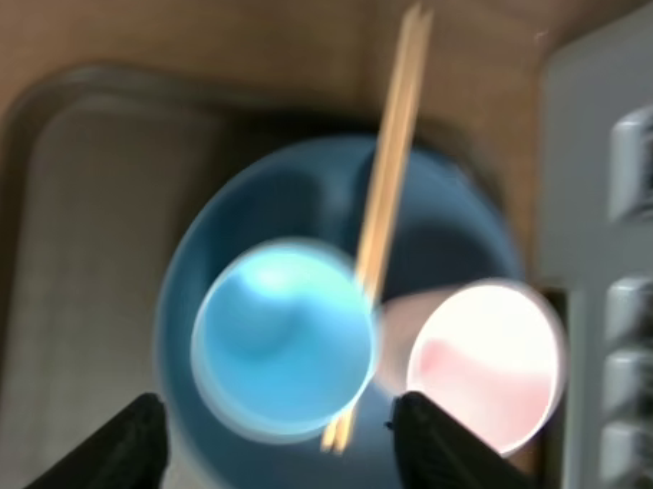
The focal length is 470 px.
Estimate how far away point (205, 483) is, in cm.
26.4
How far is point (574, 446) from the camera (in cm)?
27.7
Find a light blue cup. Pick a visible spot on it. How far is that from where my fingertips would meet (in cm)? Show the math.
Where the fingertips would meet: pixel (271, 416), depth ≈ 9.5 cm
Light blue cup: pixel (283, 352), depth ≈ 22.7 cm
Ahead = object depth - fingertip depth = 22.7 - 9.5 = 13.2 cm
Right of the fingertips ≈ 0.4 cm
Down from the fingertips ≈ 1.5 cm
Distance = sqrt(ahead^2 + right^2 + down^2) = sqrt(13.2^2 + 0.4^2 + 1.5^2) = 13.3 cm
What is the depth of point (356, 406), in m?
0.281
